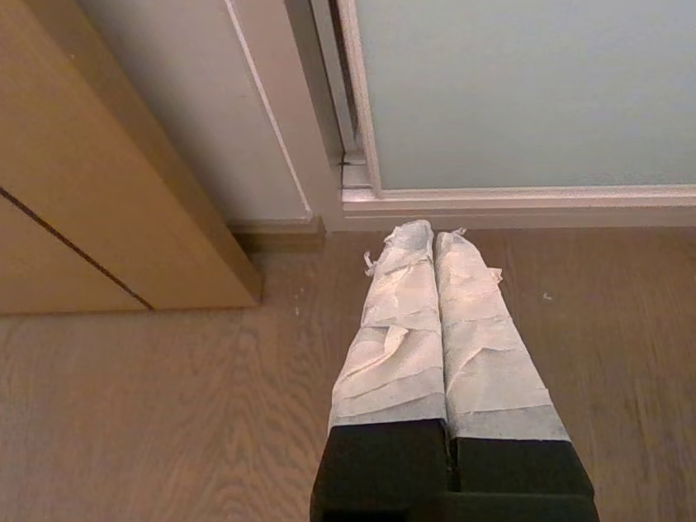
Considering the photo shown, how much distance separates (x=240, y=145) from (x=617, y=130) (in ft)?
1.47

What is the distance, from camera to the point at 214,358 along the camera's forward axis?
777 millimetres

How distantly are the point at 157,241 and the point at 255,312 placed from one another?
234mm

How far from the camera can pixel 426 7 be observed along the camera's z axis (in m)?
0.49

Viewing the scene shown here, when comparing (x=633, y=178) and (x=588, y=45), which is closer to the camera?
(x=588, y=45)

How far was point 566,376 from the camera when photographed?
702mm

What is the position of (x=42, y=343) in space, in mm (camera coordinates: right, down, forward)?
(-456, 123, 822)

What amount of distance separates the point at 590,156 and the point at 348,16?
370 millimetres

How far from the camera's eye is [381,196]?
0.78 metres

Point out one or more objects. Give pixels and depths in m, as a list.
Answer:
- off-white bottom track rail [591,203]: 0.751 m
- brown wood-grain plank floor [96,423]: 0.758 m
- light tan wooden panel [13,166]: 0.474 m

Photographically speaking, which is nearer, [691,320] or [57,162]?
[57,162]

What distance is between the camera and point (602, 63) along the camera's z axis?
534 millimetres

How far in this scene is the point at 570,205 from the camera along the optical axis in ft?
2.48

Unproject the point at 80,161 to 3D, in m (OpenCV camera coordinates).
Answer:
(-0.225, -0.084, 0.464)

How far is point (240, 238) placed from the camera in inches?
32.12

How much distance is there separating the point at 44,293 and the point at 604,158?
2.512 ft

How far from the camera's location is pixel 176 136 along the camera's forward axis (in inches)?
24.22

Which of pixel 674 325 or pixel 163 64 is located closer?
pixel 163 64
